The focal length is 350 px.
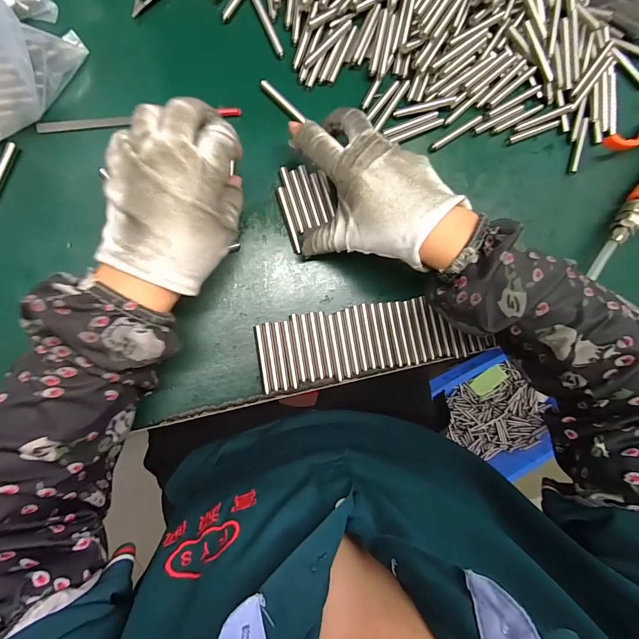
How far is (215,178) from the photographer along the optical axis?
0.222 metres

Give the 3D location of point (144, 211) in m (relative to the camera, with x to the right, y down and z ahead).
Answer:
(-0.107, -0.066, 0.215)

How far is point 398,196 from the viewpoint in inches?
9.28

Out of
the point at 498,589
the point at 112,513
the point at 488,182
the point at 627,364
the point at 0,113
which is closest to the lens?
the point at 498,589

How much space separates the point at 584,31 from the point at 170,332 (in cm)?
46.9

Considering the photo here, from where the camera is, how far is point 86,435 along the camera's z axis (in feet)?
0.713

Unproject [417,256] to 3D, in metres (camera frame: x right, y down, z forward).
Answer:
(0.066, -0.043, 0.238)

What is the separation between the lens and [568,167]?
13.99 inches

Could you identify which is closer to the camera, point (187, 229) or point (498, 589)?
point (498, 589)

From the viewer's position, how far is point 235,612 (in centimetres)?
15.4

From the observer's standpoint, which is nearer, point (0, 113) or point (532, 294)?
point (532, 294)

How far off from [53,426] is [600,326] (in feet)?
1.070

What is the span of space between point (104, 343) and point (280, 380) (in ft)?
0.460

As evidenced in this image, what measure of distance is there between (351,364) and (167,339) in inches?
6.05

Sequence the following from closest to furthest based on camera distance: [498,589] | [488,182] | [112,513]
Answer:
1. [498,589]
2. [488,182]
3. [112,513]

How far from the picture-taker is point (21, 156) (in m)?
0.282

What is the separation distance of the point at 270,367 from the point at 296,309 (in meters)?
0.055

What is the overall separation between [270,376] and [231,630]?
0.172m

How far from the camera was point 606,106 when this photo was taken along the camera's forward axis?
0.356m

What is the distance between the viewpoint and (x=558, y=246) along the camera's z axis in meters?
0.349

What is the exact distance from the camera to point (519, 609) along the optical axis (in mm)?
148

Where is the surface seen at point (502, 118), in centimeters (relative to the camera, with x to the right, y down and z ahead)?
(17.7, -19.4, 34.1)

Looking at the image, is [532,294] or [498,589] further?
[532,294]
